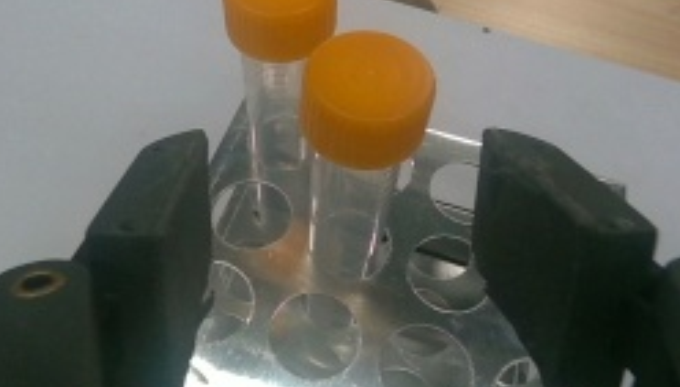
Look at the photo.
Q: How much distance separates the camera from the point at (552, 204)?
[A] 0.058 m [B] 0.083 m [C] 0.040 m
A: B
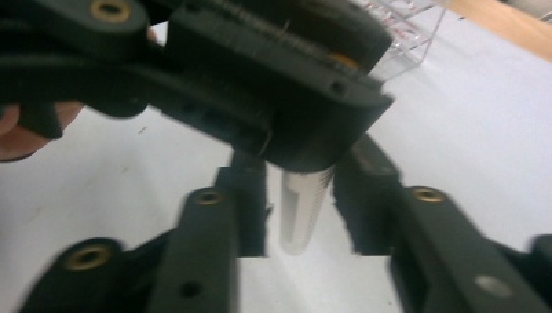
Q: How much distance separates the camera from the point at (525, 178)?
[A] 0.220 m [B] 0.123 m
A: A
